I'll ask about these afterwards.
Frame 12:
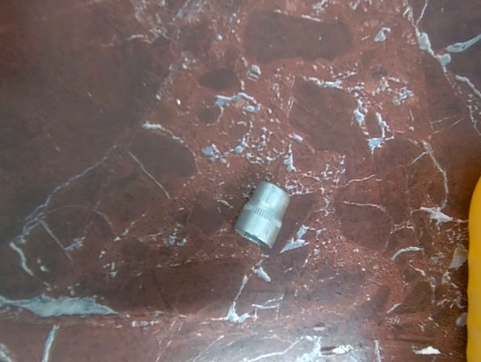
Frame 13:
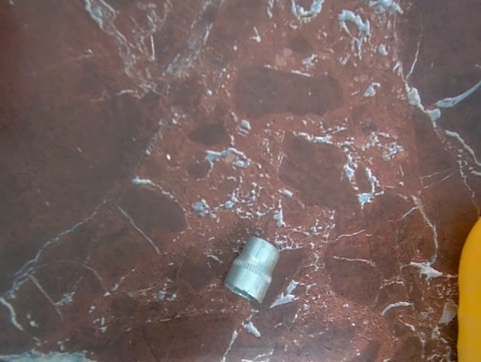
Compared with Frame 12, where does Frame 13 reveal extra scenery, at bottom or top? Top
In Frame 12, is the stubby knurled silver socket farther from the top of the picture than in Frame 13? No
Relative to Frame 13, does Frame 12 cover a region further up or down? Down
